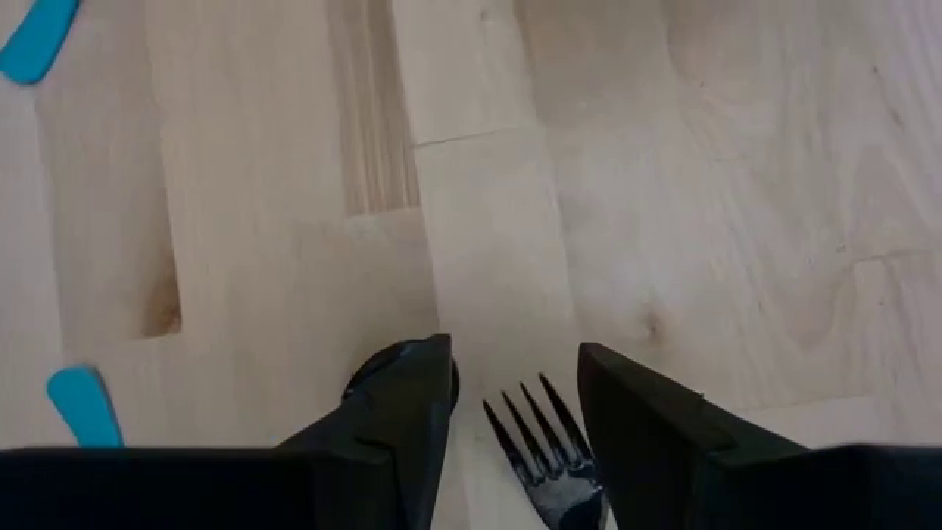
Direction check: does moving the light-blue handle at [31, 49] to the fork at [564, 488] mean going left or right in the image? Right
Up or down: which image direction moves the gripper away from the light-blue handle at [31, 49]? Down
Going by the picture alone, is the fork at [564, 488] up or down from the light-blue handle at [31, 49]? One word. Down
